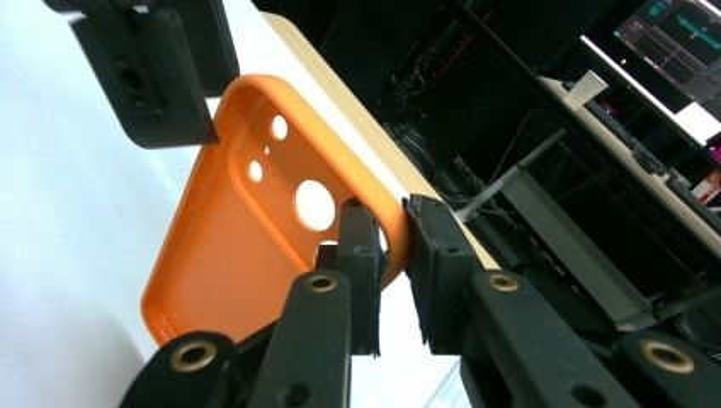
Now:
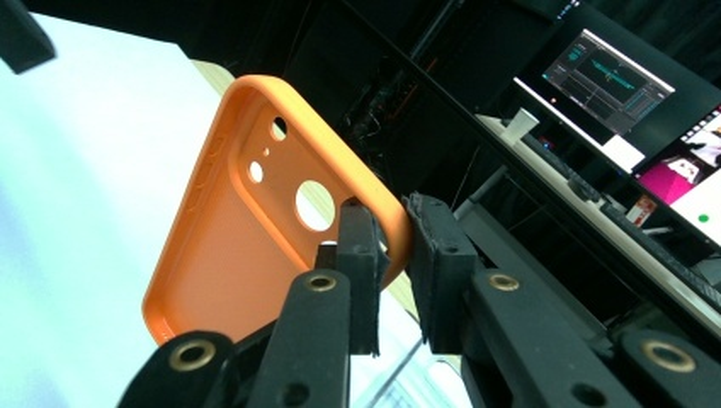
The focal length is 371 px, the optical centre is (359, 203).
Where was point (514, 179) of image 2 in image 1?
[567, 146]
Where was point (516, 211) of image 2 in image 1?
[565, 180]
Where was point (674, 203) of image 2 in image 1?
out of view
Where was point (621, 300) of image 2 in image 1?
[670, 277]
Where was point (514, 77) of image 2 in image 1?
[581, 34]
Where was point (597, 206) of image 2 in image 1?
[663, 180]
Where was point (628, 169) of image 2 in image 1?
[702, 140]
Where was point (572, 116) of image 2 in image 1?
[644, 80]
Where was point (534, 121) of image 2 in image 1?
[603, 85]
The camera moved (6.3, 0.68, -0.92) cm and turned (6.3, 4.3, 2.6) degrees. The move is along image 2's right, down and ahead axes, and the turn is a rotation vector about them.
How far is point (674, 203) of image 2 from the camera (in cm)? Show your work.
Match in image 1: out of view, so can't triangulate
Estimated depth ~ 125.9 cm
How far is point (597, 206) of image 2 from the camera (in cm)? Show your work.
Match in image 1: (663, 180)
Lens distortion: small
Corrected for the turn = (663, 180) rotated by (-6.3, -4.3, -2.6) degrees = (618, 209)
Parallax in x = 618 - 597 = 21 px
Pixels from centre = 618 - 359 = 259 px
Depth = (focal length * move right - pixels from centre * move ahead) / parallax = (371 * 6.3 - 259 * (-0.92)) / 21 = (2337.3 - (-238.28)) / 21 = 2575.58 / 21 = 122.6 cm
